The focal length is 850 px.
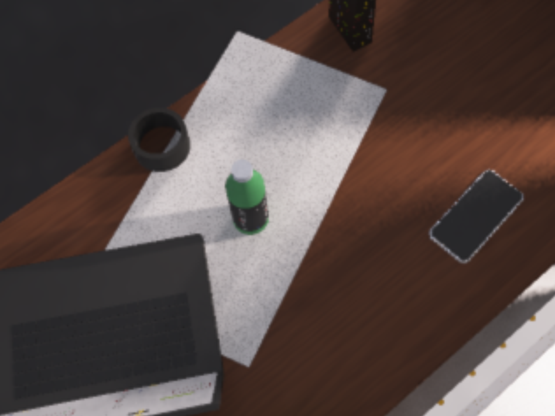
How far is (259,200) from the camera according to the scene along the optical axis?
124.9cm

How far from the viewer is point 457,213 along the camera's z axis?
1.340 metres

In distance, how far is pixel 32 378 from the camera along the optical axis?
126.2 centimetres

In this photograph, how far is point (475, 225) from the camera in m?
1.330

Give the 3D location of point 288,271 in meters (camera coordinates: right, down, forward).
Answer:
(0.019, 0.099, 1.323)

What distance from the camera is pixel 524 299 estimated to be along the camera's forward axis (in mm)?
2053

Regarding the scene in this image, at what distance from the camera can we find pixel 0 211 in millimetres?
1991

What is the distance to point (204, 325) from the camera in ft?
4.207

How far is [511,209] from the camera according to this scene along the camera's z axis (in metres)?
1.338

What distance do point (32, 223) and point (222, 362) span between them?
386 millimetres

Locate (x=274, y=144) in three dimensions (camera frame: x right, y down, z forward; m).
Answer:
(-0.003, -0.105, 1.413)

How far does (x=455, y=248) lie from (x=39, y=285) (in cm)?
64.4

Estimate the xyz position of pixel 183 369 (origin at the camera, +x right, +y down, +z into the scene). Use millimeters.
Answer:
(-136, 237, 1257)

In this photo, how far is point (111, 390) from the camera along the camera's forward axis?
125.0cm
